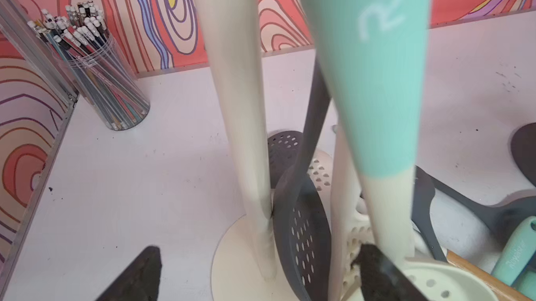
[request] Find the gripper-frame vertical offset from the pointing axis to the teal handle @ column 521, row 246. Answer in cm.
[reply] The gripper's vertical error to the teal handle @ column 521, row 246, expressed in its own frame, is 16.1 cm down.
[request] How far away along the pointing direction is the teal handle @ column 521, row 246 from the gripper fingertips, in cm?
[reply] The remaining forward travel before the fingers are even with the teal handle @ column 521, row 246 is 12.9 cm.
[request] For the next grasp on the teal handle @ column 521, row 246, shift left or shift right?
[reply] The side of the gripper that the teal handle @ column 521, row 246 is on is the right.
